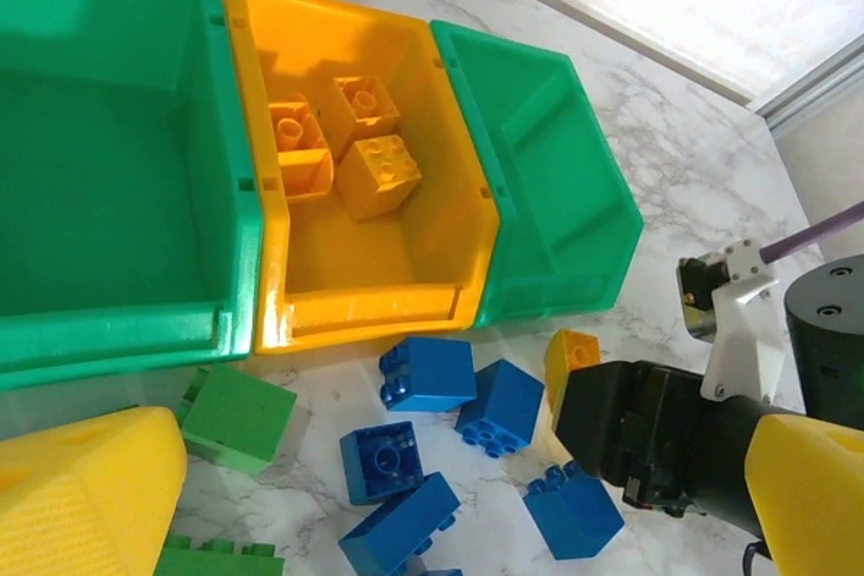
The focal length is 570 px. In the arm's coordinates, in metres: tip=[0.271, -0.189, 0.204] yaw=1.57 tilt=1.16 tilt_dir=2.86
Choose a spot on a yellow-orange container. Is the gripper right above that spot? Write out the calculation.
Yellow-orange container: pixel (361, 309)
Spot straight below the gripper: (233, 536)
Error right in the picture ≈ 0.035 m
Error up in the picture ≈ 0.101 m
Picture right, in the arm's axes = (cos(yaw), sin(yaw)) = (cos(1.57), sin(1.57)) = (0.001, 1.000)
Picture up, in the arm's axes = (-sin(yaw), cos(yaw)) = (-1.000, 0.001)
Move = error right × picture right + error up × picture up = 0.035 × (0.001, 1.000) + 0.101 × (-1.000, 0.001) = (-0.101, 0.035) m
Target = tip + move = (0.271, -0.189) + (-0.101, 0.035) = (0.170, -0.154) m
Length of the move = √((-0.101)² + 0.035²) = 0.107 m
Lined up (within 0.02 m)? 0.107 ≥ 0.02, so no
